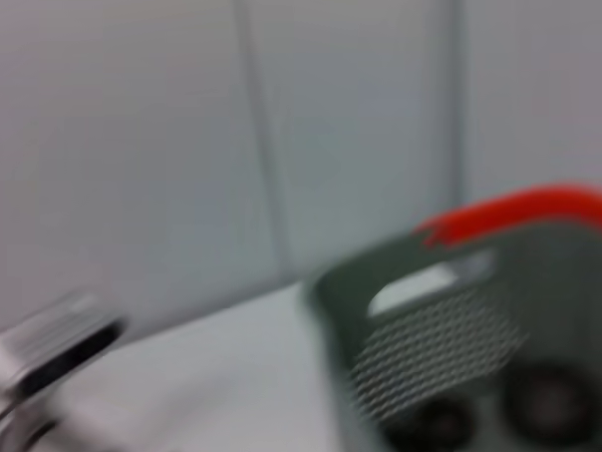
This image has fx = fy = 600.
What's the spatial distance between point 438,341 and point 548,370 (m)?
The actual distance between point 438,341 and point 548,370 is close to 0.09 m.
At what distance from the camera does point 548,370 appear (m)?
From the lens, point 548,370 is about 0.50 m away.
I'm wondering how far point 50,17 is from point 579,174. I need it in m.
The actual distance between point 579,174 and point 50,17 is close to 0.55 m.
the depth at point 143,46 (m)?
In this image, the depth of point 143,46 is roughly 0.64 m.
which of point 438,341 and point 483,8 does the camera see from farther away
Measured from the camera, the farther of point 438,341 and point 483,8 is point 483,8.
